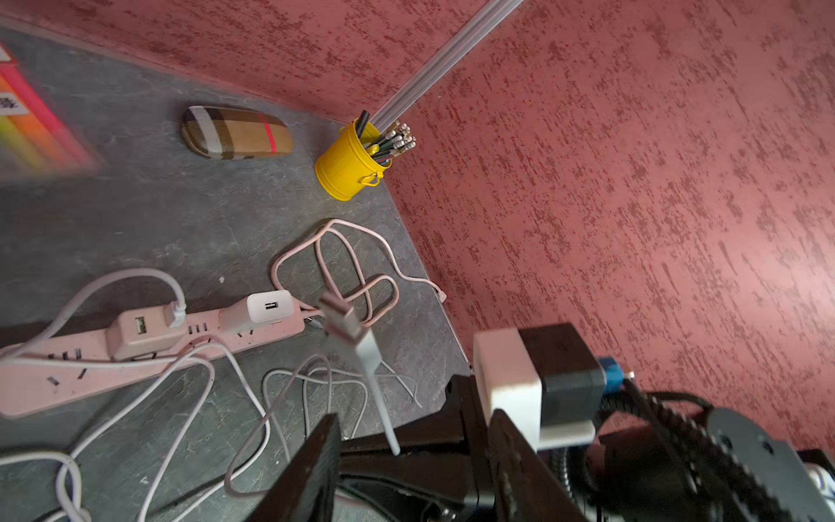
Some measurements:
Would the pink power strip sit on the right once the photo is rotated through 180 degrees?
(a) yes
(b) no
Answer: a
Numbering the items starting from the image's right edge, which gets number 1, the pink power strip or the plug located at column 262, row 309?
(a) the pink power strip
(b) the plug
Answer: b
